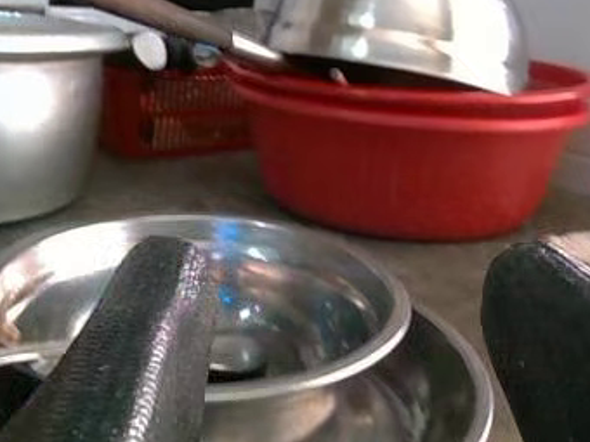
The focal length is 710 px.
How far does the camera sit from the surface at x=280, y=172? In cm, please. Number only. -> 50.6
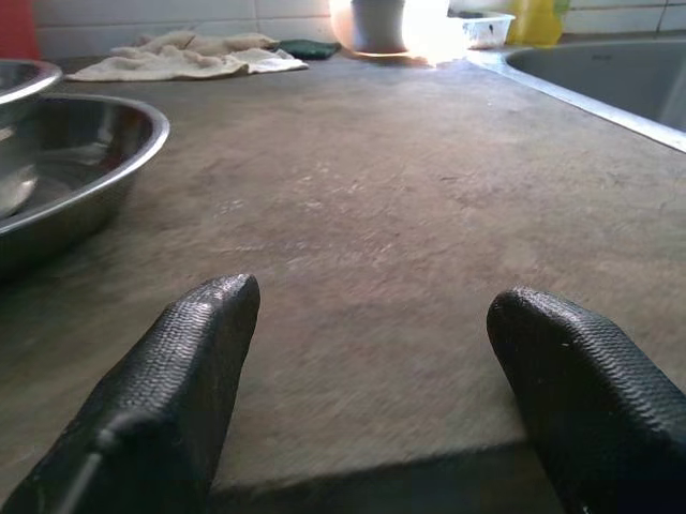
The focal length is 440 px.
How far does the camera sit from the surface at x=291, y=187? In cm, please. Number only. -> 22.2
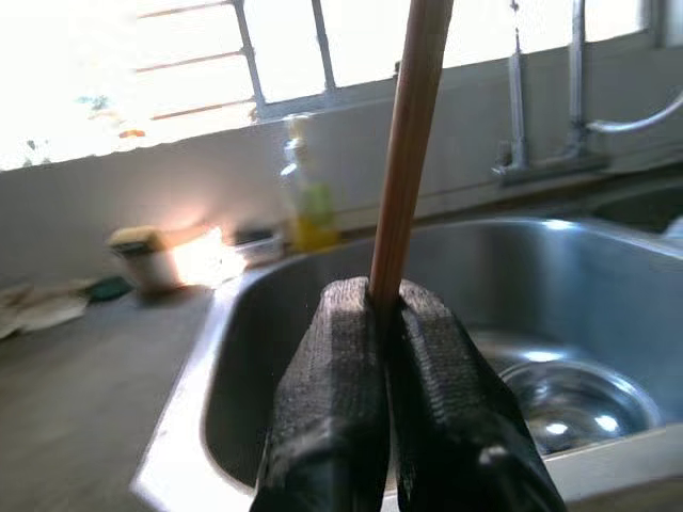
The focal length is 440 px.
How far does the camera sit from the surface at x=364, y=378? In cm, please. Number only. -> 6.2
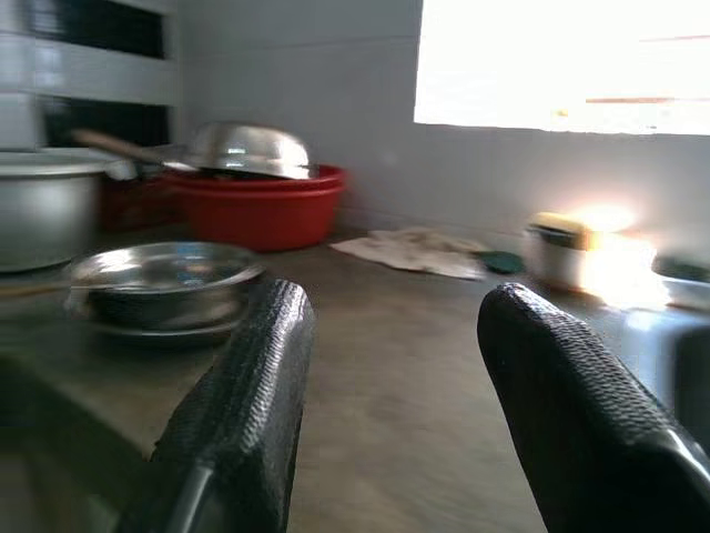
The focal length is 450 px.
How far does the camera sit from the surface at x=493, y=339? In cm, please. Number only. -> 9.5
